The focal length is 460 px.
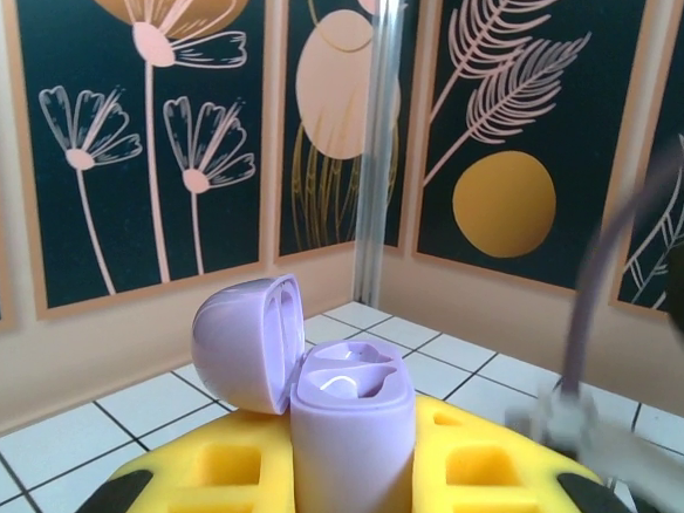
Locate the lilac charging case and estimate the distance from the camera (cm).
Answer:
(353, 408), 6.7 cm

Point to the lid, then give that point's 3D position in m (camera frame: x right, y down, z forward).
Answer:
(247, 343), at (-0.015, 0.013, 0.072)

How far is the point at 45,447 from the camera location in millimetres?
465

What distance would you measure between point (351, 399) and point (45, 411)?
59.8cm

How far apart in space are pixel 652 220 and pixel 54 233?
0.766 m

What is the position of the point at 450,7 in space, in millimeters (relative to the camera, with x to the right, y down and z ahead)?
(184, -423, 776)

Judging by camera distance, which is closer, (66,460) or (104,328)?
(66,460)

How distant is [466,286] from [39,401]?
2.168 ft

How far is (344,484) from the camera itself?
67 mm

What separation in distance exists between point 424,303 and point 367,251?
0.511 feet

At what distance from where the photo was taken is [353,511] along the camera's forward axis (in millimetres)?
68

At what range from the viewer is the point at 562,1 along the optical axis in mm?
667

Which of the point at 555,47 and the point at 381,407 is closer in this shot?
the point at 381,407

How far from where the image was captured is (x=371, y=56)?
0.854 m

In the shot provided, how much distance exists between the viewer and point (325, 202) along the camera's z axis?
2.768ft

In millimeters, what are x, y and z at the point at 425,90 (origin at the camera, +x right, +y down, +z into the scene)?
(151, -299, 830)

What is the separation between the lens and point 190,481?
0.213 ft

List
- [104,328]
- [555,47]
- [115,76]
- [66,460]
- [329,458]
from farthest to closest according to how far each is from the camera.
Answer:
[555,47] → [104,328] → [115,76] → [66,460] → [329,458]

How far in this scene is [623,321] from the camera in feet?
2.246
